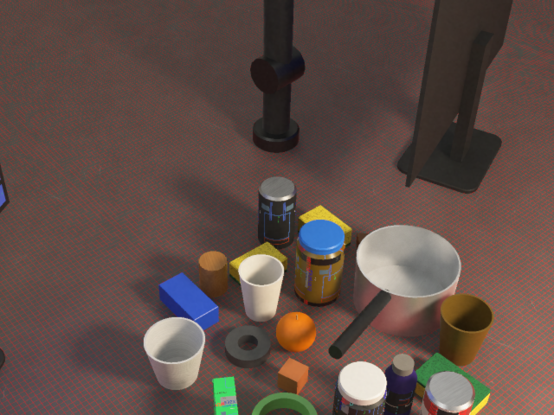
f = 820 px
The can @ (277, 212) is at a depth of 4.6 feet.
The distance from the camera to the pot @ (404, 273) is 4.7 feet.
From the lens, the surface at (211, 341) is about 4.3 feet away.
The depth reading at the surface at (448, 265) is 4.5 feet.
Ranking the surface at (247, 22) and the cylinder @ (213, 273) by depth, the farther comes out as the surface at (247, 22).
